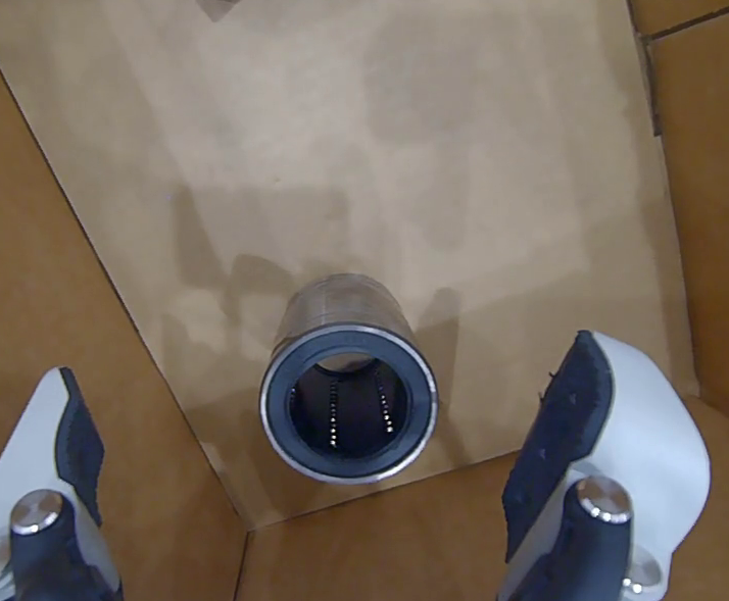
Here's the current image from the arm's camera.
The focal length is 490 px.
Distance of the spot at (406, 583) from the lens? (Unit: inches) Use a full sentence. The camera is separated from the spot at (406, 583) by 6.8 in.
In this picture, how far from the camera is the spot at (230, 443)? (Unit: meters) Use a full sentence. From the lens, the spot at (230, 443) is about 0.208 m away.
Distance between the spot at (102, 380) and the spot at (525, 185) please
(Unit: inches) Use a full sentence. The estimated distance from the spot at (525, 185) to the spot at (102, 380) is 6.7 in.
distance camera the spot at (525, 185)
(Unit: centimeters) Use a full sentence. In camera coordinates, the spot at (525, 185) has a depth of 19.0 cm.
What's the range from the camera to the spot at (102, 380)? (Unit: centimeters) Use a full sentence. The estimated depth of the spot at (102, 380) from the camera is 16.3 cm.
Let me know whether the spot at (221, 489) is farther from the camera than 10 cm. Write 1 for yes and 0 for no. 1
